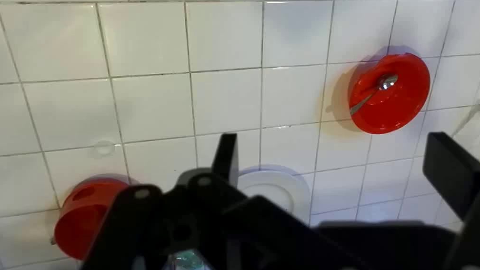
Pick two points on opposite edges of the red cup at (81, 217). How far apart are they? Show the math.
Physical span ≈ 12.2 cm
Endpoints: (62, 250), (105, 178)
Span in the image = √((105 - 62)² + (250 - 178)²) = 84 px
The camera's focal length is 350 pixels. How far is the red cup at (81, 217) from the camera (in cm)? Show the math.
Distance from the camera = focal length × physical span / span in the image = 350 × 12.2 / 84 = 50.8 cm
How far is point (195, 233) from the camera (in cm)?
11.5
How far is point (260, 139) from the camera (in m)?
0.610
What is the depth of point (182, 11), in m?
0.480
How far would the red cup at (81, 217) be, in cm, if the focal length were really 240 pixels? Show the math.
Distance from the camera = focal length × physical span / span in the image = 240 × 12.2 / 84 = 34.9 cm
